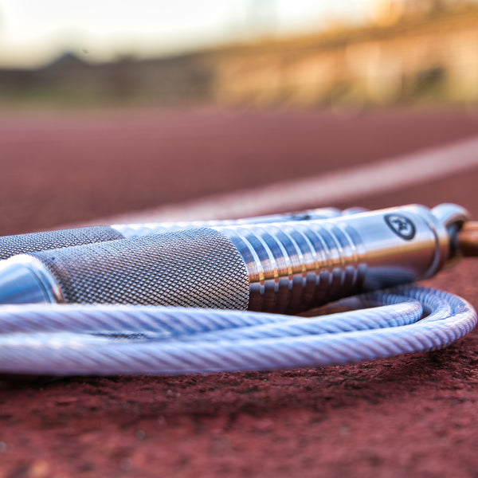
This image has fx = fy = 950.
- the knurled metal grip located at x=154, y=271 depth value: 213 millimetres
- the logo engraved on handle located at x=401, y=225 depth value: 250 millimetres
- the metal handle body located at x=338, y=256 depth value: 238 millimetres
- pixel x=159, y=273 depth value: 213 millimetres
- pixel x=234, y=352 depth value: 191 millimetres
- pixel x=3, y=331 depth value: 190 millimetres
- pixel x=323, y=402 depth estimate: 197 millimetres
